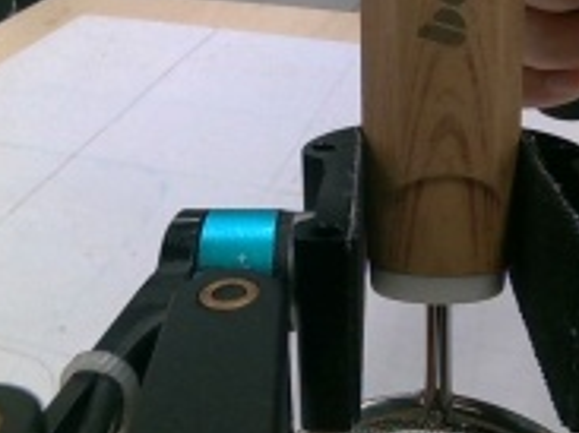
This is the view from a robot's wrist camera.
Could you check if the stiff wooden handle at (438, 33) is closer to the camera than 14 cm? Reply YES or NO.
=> YES.
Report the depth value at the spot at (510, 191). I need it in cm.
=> 8.6 cm.
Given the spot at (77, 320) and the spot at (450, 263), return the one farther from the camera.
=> The spot at (77, 320).
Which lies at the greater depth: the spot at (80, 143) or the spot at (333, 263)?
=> The spot at (80, 143).
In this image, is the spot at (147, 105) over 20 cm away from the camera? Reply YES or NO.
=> YES.
